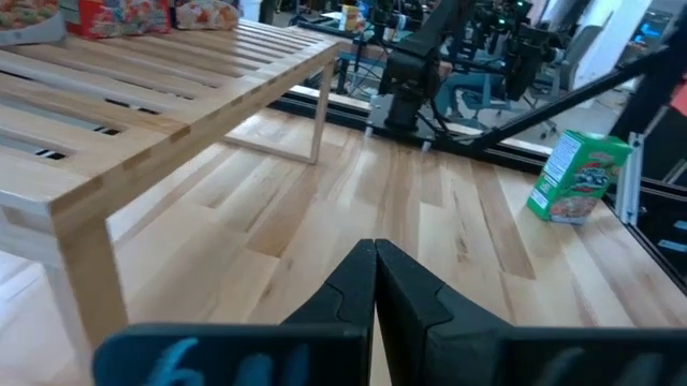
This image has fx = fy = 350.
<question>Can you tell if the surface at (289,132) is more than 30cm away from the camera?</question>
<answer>yes</answer>
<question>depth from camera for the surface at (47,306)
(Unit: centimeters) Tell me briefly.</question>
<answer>Somewhere near 24.4cm.</answer>
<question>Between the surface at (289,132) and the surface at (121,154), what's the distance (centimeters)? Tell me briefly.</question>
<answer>About 46.5cm, straight-line.</answer>
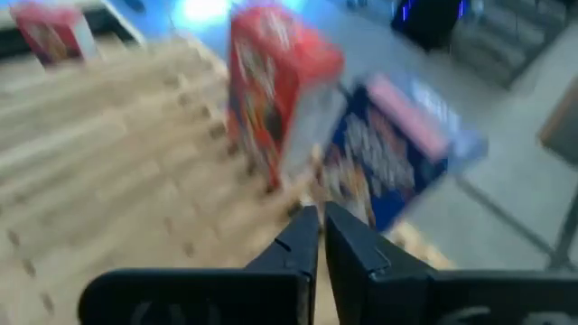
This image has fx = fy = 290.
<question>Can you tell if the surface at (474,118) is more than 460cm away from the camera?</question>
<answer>no</answer>
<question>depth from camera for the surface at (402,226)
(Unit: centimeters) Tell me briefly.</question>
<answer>Somewhere near 26.5cm.</answer>
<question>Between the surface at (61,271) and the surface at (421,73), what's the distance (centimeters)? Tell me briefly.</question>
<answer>About 253.4cm, straight-line.</answer>
